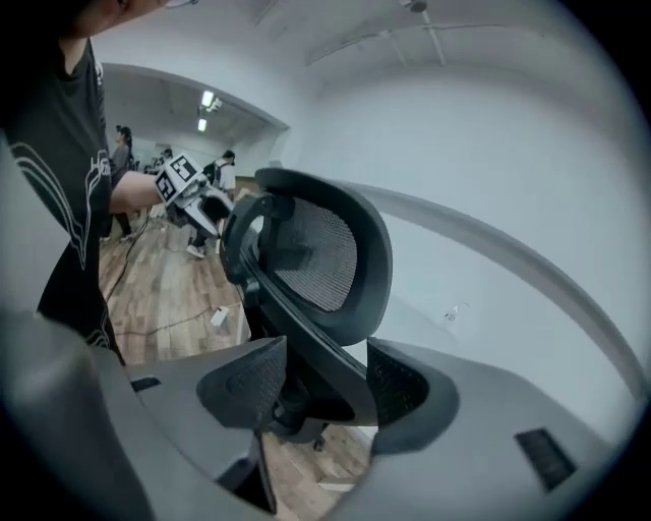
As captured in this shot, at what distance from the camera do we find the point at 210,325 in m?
1.066

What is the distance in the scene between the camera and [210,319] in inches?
44.10

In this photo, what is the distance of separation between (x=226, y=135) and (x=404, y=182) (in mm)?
5496

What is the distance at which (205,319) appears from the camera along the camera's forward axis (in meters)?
1.096

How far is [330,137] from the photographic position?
1414 millimetres

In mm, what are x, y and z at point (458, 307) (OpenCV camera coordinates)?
(868, 311, 797)

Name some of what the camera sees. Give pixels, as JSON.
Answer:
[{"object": "office chair", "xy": [326, 255]}]

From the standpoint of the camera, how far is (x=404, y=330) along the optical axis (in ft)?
3.351

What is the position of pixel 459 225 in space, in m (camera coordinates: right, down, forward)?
(0.869, -0.228, 0.800)

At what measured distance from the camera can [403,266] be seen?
1.065m

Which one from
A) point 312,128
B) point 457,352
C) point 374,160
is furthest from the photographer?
point 312,128

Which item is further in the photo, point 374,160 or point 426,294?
point 374,160

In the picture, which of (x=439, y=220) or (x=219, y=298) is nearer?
(x=439, y=220)

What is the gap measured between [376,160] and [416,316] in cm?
125.3

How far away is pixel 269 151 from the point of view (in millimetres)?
2464

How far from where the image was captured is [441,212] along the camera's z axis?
0.861 metres

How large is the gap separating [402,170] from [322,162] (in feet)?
2.897

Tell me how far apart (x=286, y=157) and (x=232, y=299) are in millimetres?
1885
